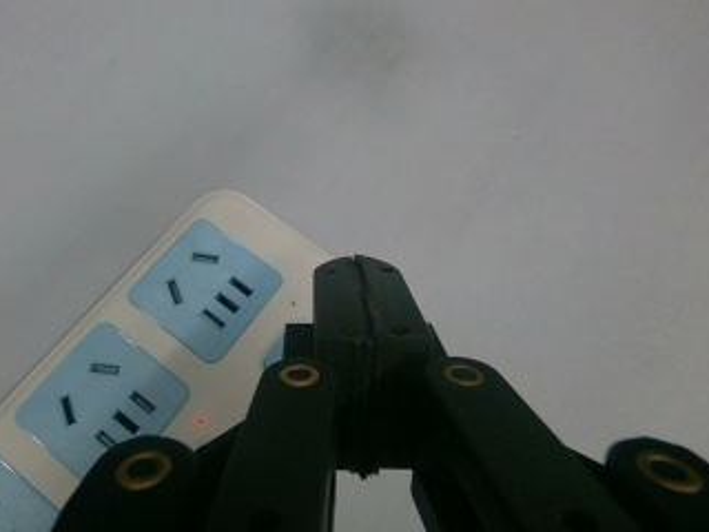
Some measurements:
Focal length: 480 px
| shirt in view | no |
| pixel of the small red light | (x=202, y=422) |
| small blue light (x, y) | no small blue light in view |
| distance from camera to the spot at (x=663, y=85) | 24.6 cm |
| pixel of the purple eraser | purple eraser not visible |
